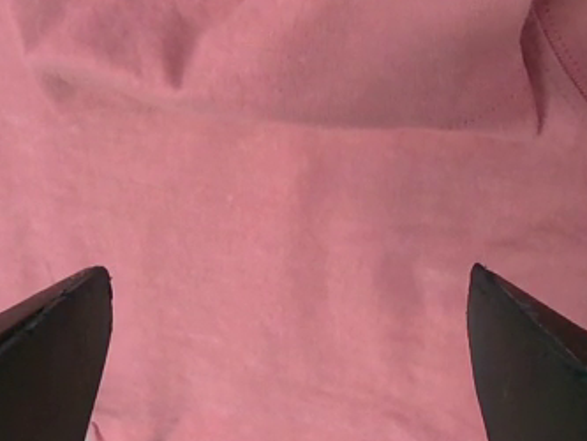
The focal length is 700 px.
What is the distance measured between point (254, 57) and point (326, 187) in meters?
0.06

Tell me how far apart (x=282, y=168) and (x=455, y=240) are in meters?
0.06

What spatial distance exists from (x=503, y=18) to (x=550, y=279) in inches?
3.56

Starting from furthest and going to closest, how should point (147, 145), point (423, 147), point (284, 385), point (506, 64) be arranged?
point (284, 385) → point (147, 145) → point (423, 147) → point (506, 64)

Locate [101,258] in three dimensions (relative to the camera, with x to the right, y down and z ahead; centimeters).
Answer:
(-7.3, 1.4, 26.6)

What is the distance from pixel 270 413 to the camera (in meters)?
0.28

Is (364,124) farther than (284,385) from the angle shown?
No

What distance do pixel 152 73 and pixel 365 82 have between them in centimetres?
5.8

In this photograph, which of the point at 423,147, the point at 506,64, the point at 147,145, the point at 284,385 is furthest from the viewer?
the point at 284,385

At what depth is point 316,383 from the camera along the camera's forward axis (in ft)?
0.87

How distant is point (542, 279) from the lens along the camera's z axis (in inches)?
8.55

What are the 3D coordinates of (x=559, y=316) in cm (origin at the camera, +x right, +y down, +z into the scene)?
(4.4, 1.6, 11.3)

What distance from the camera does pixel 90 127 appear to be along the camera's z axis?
23.9 centimetres

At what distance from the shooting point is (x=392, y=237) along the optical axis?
22.6 centimetres

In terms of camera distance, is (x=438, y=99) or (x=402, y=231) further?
(x=402, y=231)

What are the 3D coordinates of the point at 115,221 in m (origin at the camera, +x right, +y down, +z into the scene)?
(-0.065, 0.000, 0.256)

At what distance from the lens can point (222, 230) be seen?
0.799 ft

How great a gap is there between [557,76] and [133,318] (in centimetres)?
17.9

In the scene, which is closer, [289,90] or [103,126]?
[289,90]

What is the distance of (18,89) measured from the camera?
0.24 meters

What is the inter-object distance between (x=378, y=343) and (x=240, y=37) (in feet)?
0.40

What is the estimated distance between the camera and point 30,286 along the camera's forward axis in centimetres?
28.3

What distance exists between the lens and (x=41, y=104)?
24.1 cm
